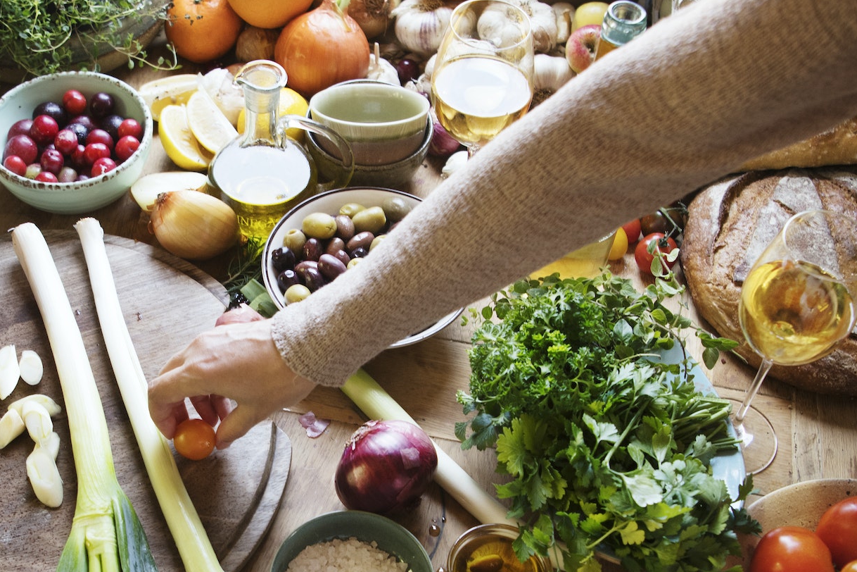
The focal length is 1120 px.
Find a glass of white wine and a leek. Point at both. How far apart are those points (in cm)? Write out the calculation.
Glass of white wine: pixel (803, 298), depth ≈ 83.7 cm
Leek: pixel (100, 505), depth ≈ 86.1 cm
Gap across the image ≈ 55.1 cm
Depth gap = 86.1 - 83.7 = 2.4 cm
Total distance = sqrt(gap across the image^2 + depth gap^2) = sqrt(55.1^2 + 2.4^2) = 55.2 cm
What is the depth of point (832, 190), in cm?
99.3
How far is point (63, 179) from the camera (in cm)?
105.2
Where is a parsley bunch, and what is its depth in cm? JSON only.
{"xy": [603, 434], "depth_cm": 80.0}
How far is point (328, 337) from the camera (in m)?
0.79
